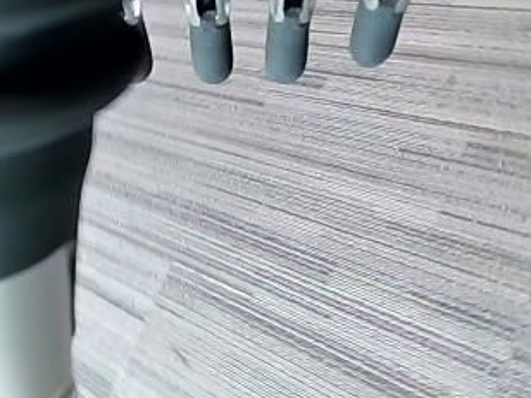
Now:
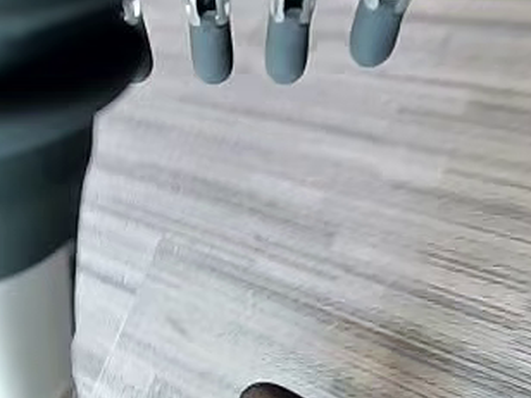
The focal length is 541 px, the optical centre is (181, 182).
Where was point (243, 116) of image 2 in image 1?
[250, 151]
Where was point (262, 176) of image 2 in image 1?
[265, 211]
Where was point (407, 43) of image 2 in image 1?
[410, 81]
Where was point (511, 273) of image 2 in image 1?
[498, 319]
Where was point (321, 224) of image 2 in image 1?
[318, 261]
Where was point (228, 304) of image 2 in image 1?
[227, 335]
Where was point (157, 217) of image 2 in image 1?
[167, 247]
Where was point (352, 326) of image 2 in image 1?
[342, 364]
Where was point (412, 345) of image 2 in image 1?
[398, 387]
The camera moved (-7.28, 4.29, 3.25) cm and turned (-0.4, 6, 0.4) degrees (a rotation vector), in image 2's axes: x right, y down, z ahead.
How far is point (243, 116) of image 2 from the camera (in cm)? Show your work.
In image 1: (250, 151)
Lens distortion: small
Corrected for the turn = (250, 151) rotated by (0.4, -6, -0.4) degrees = (193, 147)
Shift in x = 193 - 243 = -50 px
Pixels from centre = 193 - 181 = 12 px
Depth = (focal length * move right - pixels from centre * move ahead) / shift = (541 * (-7.28) - 12 * 3.25) / (-50) = (-3938.48 - 39) / (-50) = -3977.48 / (-50) = 79.5 cm
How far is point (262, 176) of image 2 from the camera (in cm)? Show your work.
In image 1: (265, 211)
Lens distortion: small
Corrected for the turn = (265, 211) rotated by (0.4, -6, -0.4) degrees = (208, 207)
Shift in x = 208 - 262 = -54 px
Pixels from centre = 208 - 181 = 27 px
Depth = (focal length * move right - pixels from centre * move ahead) / shift = (541 * (-7.28) - 27 * 3.25) / (-54) = (-3938.48 - 87.75) / (-54) = -4026.23 / (-54) = 74.6 cm
